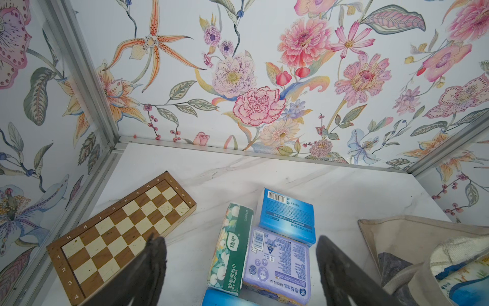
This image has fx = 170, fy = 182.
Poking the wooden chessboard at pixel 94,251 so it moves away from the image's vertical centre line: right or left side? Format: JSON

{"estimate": "right"}

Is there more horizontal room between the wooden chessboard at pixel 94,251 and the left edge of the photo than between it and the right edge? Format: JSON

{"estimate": "no"}

